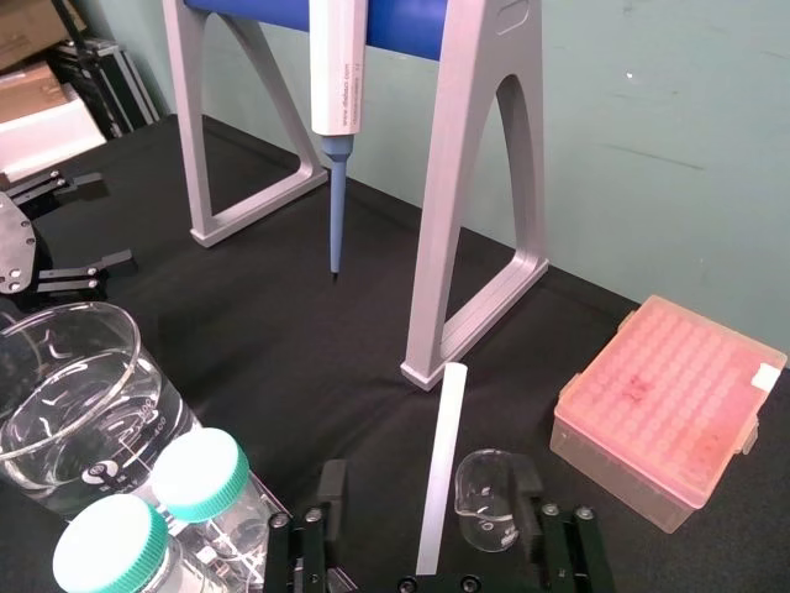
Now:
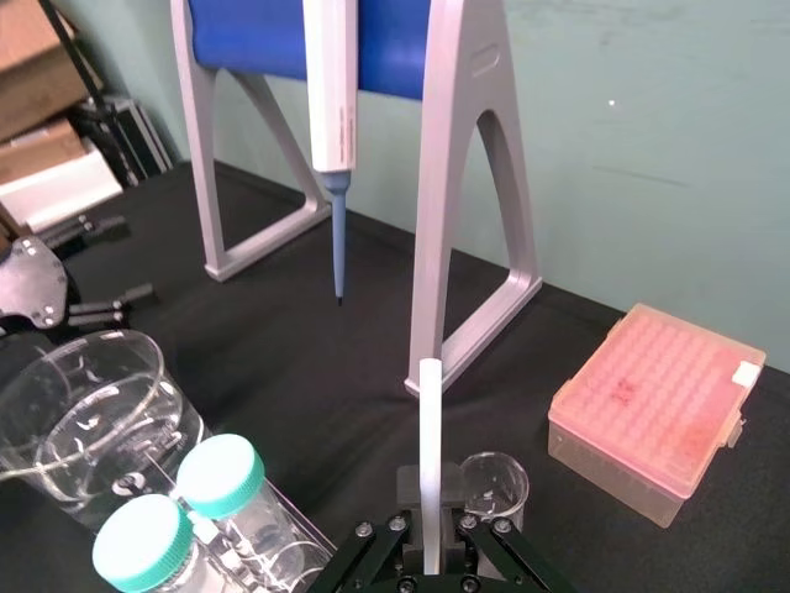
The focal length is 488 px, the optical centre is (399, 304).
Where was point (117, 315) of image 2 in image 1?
[92, 283]
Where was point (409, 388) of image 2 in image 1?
[405, 372]
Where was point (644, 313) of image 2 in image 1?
[659, 305]
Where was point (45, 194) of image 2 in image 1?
[22, 142]
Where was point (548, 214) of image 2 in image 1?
[552, 191]
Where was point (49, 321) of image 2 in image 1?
[16, 287]
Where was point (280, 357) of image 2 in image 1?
[269, 333]
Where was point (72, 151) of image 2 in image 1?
[51, 97]
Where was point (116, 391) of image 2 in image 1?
[87, 367]
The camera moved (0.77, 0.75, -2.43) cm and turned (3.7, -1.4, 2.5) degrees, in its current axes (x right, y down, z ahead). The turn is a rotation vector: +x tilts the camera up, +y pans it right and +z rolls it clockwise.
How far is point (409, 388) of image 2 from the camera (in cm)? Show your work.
In image 1: (405, 372)
Lens distortion: small
Corrected for the turn = (405, 372) rotated by (-3.7, 1.4, -2.5) degrees = (421, 404)
Parallax in y = 404 - 388 = 16 px
Pixels from centre = 404 - 304 = 100 px
Depth = (focal length * move down - pixels from centre * move ahead) / parallax = (488 * 0.75 - 100 * (-2.43)) / 16 = (366 - (-243)) / 16 = 609 / 16 = 38.1 cm
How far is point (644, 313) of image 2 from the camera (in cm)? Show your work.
In image 1: (659, 305)
Lens distortion: small
Corrected for the turn = (659, 305) rotated by (-3.7, 1.4, -2.5) degrees = (675, 325)
Parallax in x = 675 - 644 = 31 px
Pixels from centre = 675 - 399 = 276 px
Depth = (focal length * move right - pixels from centre * move ahead) / parallax = (488 * 0.77 - 276 * (-2.43)) / 31 = (375.76 - (-670.68)) / 31 = 1046.44 / 31 = 33.8 cm
